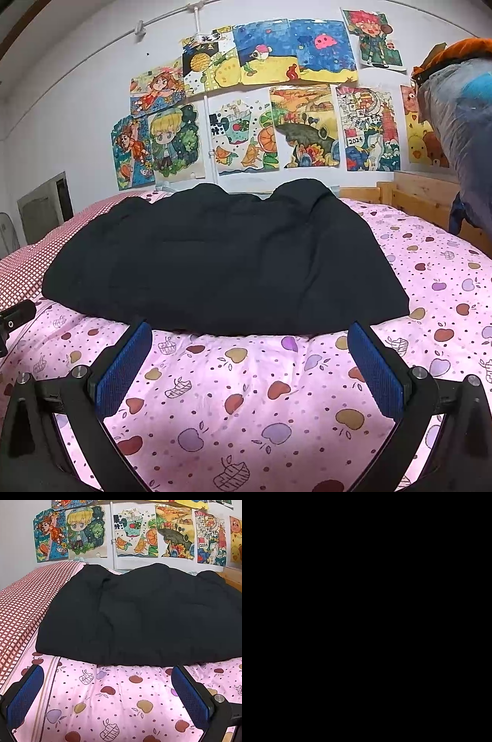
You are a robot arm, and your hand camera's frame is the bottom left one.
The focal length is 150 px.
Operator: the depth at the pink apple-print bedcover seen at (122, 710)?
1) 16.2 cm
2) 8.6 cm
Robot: 1) 16.2 cm
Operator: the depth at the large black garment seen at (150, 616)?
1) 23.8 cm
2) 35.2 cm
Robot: 1) 23.8 cm
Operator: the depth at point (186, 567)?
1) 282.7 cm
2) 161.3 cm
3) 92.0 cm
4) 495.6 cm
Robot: 3) 92.0 cm
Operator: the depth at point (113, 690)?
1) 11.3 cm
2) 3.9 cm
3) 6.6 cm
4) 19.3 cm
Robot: 4) 19.3 cm
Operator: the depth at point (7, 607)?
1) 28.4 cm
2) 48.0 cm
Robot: 1) 28.4 cm
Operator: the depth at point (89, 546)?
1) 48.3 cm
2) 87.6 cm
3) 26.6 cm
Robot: 2) 87.6 cm
